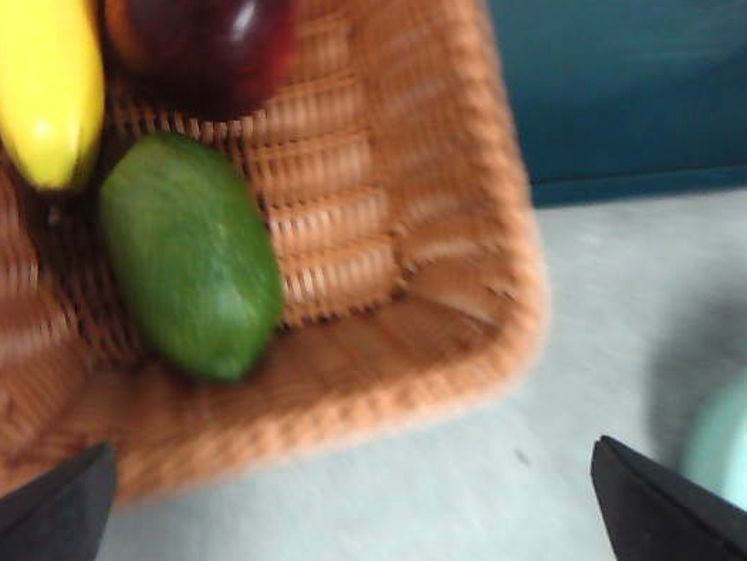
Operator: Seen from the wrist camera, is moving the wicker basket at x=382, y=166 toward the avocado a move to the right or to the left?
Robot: Left.
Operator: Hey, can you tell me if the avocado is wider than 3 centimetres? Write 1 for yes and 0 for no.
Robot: 1
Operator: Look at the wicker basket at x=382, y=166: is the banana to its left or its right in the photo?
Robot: Left.
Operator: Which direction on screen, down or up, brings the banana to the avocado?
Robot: Down.
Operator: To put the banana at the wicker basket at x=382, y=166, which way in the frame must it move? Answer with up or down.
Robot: Down.
